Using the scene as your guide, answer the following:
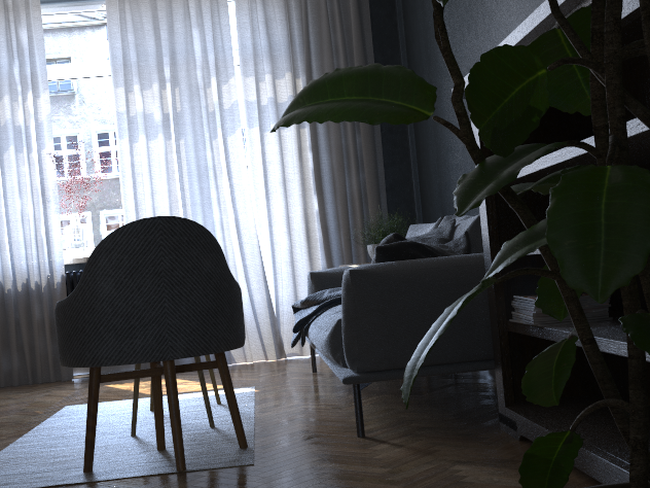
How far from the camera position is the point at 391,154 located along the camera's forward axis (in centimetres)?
661

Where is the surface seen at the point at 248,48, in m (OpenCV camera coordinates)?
(-0.54, -1.36, 6.39)

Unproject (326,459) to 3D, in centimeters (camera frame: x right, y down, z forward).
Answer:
(0, 68, 285)

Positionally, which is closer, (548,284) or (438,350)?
(548,284)

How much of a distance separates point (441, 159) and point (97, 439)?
287 centimetres

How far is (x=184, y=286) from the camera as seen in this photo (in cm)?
291

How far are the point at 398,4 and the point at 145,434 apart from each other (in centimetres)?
406

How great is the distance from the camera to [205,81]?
6.30 meters

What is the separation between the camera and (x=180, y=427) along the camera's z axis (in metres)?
2.90

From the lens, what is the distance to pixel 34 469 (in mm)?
3111

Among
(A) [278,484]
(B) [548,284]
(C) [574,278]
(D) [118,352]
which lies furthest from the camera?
(D) [118,352]

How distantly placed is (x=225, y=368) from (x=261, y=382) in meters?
1.94

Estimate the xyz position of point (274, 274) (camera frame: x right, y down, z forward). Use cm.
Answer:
(-35, 21, 630)

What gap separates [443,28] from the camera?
0.93m

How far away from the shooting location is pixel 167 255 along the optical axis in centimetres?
287

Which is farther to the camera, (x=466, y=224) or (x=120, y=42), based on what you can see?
(x=120, y=42)

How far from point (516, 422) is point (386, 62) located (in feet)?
13.8

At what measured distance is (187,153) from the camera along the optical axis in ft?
20.7

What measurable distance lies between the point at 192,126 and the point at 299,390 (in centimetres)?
248

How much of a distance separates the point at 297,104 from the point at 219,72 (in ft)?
17.7

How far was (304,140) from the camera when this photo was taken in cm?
635

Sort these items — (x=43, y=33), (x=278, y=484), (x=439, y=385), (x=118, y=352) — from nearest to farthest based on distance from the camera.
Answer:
1. (x=278, y=484)
2. (x=118, y=352)
3. (x=439, y=385)
4. (x=43, y=33)

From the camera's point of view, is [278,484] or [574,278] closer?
[574,278]
